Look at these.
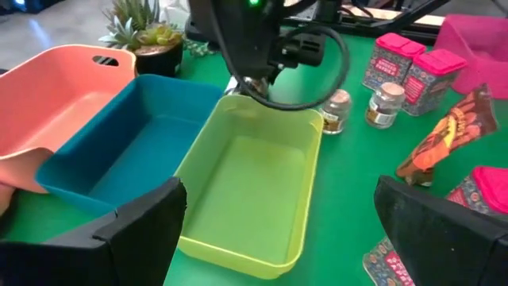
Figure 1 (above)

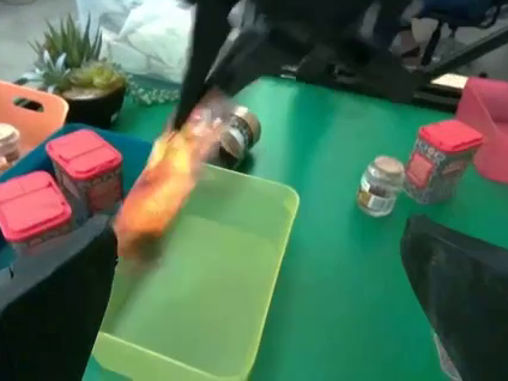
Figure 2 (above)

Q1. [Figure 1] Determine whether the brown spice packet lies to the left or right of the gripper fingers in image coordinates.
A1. right

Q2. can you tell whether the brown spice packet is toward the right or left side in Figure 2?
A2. left

